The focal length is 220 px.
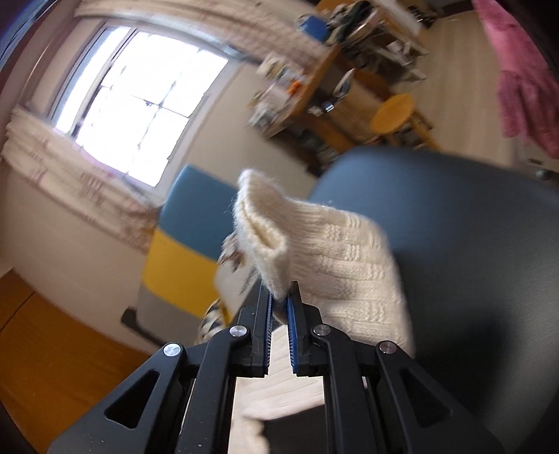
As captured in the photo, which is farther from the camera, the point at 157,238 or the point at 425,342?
the point at 157,238

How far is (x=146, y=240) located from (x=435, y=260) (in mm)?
1397

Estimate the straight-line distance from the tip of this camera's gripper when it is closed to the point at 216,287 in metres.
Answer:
0.945

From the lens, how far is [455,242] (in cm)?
11.9

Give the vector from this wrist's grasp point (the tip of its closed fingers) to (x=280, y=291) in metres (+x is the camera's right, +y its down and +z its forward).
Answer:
(0.001, -0.008, -0.030)

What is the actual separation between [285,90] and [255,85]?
0.341m

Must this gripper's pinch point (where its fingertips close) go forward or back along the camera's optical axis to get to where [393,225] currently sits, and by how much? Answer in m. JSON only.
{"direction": "forward", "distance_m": 0.057}

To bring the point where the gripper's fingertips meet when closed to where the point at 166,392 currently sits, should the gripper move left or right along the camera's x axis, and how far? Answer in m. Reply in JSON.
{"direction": "left", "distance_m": 0.032}

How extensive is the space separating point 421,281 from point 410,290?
0.012 metres

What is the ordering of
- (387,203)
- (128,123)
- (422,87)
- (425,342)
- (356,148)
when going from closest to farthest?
1. (425,342)
2. (387,203)
3. (356,148)
4. (422,87)
5. (128,123)

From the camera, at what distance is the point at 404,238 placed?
167mm

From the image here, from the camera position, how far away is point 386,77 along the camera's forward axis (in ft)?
3.698

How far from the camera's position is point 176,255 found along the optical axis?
1.057m

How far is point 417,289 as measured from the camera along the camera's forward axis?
0.448 feet

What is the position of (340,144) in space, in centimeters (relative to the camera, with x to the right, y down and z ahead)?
(28.6, -38.7, 85.6)

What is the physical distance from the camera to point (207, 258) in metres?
1.068

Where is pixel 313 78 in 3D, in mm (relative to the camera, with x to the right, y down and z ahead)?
(157, -637, 712)

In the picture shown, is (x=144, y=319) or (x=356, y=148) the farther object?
(x=144, y=319)

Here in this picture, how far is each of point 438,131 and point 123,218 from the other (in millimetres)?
1700

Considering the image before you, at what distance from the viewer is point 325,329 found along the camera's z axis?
71 millimetres

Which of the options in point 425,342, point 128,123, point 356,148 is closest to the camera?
point 425,342

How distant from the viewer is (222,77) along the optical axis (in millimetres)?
1107

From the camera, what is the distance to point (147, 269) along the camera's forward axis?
1111 millimetres

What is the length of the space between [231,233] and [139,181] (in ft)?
2.595

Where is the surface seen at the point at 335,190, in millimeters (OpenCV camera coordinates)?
(89, -63, 309)

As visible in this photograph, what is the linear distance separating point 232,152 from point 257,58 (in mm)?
657

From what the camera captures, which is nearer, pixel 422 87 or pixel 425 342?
pixel 425 342
